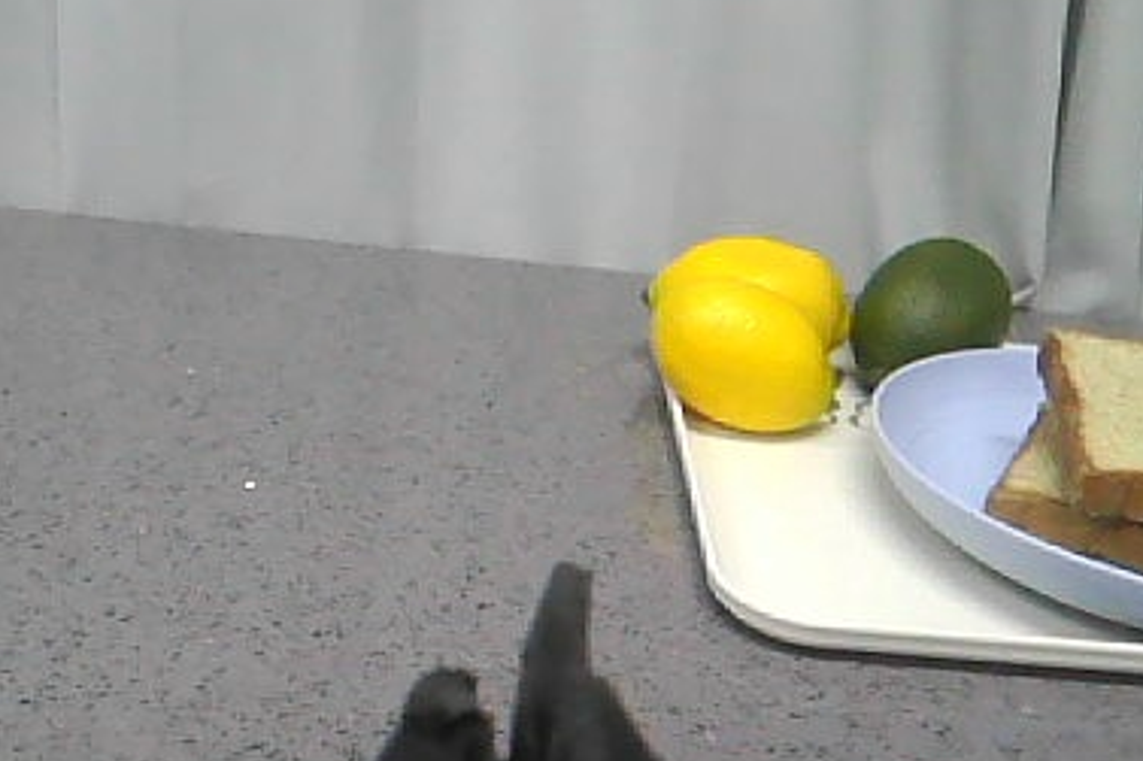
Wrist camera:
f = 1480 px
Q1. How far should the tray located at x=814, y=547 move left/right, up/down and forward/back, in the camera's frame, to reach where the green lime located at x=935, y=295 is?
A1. 7.2 cm right, 10.2 cm up, 10.3 cm forward

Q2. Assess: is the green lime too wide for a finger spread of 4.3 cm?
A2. yes

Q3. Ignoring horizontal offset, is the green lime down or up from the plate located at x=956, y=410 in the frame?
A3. up

